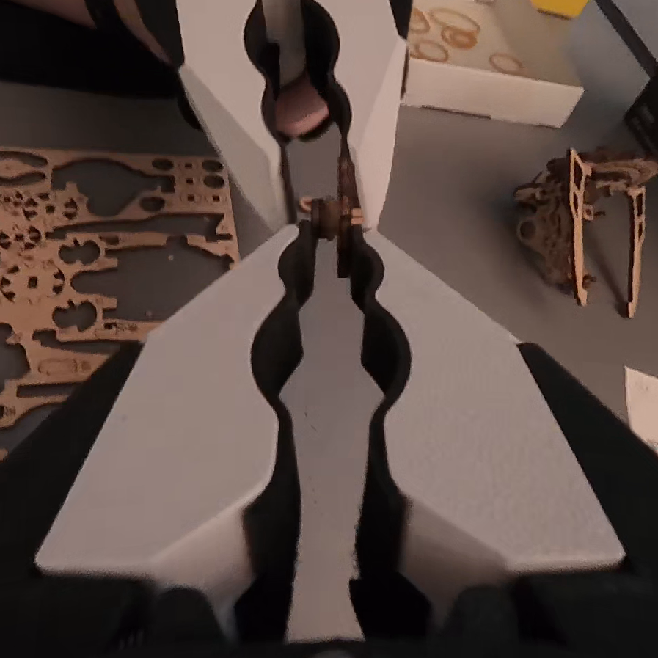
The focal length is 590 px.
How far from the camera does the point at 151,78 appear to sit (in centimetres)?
32.7

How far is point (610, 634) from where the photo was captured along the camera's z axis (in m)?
0.060

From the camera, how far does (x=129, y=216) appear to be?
0.273 m

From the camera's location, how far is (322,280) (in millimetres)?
286

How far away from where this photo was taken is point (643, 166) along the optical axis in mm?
299

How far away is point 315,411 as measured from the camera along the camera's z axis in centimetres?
24.6

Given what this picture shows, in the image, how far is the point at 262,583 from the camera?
206mm

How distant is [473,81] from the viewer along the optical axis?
0.377 metres
